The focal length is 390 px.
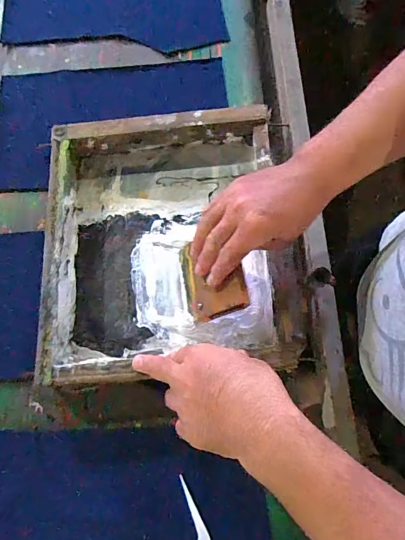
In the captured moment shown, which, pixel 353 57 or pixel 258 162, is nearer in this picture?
pixel 258 162

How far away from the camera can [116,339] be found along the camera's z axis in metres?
0.497

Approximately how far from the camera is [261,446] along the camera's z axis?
0.304m

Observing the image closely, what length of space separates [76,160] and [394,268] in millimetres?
433

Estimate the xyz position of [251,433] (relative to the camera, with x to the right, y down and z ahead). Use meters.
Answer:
(0.039, 0.130, 0.308)

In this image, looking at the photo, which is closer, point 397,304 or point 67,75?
point 397,304

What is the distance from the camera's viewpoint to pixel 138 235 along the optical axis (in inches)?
20.92

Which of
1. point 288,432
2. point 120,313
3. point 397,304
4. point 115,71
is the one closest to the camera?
point 288,432

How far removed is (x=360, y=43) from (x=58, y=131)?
3.563ft

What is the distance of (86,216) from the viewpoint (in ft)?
1.768

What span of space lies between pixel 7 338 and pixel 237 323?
1.005 feet

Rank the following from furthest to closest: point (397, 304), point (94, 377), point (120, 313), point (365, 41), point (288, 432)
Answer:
1. point (365, 41)
2. point (120, 313)
3. point (94, 377)
4. point (397, 304)
5. point (288, 432)

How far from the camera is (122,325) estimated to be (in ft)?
1.649

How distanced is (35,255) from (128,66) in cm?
32.6

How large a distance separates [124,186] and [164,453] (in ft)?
1.161

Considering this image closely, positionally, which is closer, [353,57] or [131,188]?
[131,188]

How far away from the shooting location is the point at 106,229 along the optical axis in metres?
0.535

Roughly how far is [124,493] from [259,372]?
242 mm

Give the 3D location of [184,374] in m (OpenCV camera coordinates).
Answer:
(-0.017, 0.098, 0.363)

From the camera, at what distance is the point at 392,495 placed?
0.935 ft

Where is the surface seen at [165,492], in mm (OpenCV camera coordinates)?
(-43, 258, 449)

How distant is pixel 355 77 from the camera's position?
1283 millimetres

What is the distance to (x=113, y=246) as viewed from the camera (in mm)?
529
